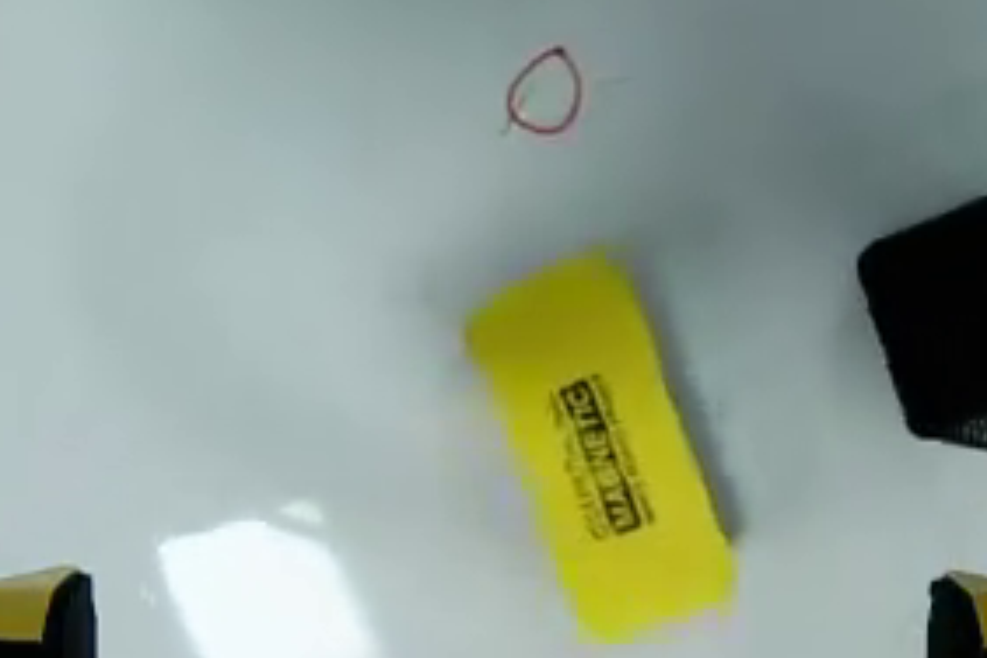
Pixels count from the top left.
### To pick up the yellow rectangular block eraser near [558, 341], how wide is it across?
Approx. 1.8 in.

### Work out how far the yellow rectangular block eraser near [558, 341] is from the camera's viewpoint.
Approx. 8.1 in.

